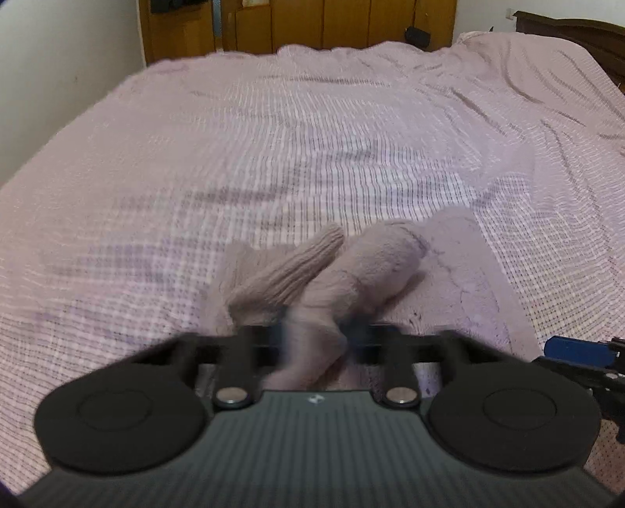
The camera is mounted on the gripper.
Input: Need depth of the bed at pixel (x=273, y=136) from the camera. Give it in mm.
Output: 401 mm
Input: Need depth of the wooden wardrobe at pixel (x=305, y=23) from the camera. Give it in mm.
Output: 1928 mm
Input: Need depth of the surface at (x=295, y=144) from the camera. Give it in mm.
Output: 378 mm
